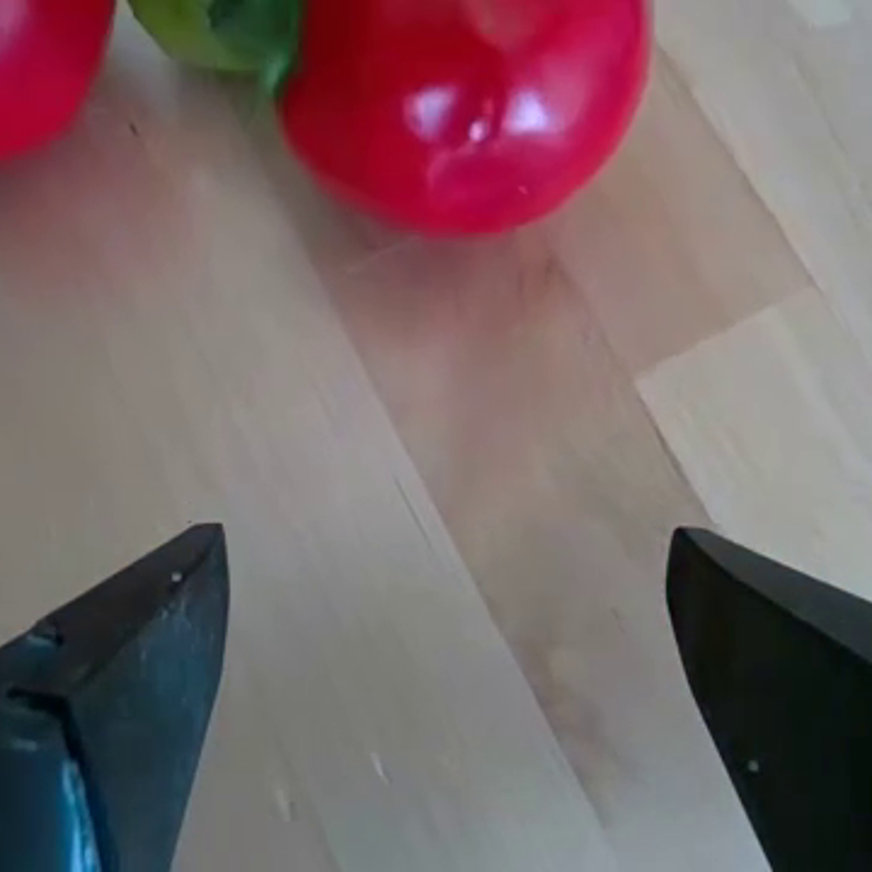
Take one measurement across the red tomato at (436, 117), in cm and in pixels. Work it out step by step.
Actual size ≈ 6.1 cm
Edge pixels: (282, 117), (630, 117)
Size in the image = 630 - 282 = 348 px
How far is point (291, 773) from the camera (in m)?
0.14
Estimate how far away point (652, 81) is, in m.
0.18
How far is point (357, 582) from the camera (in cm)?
15.3
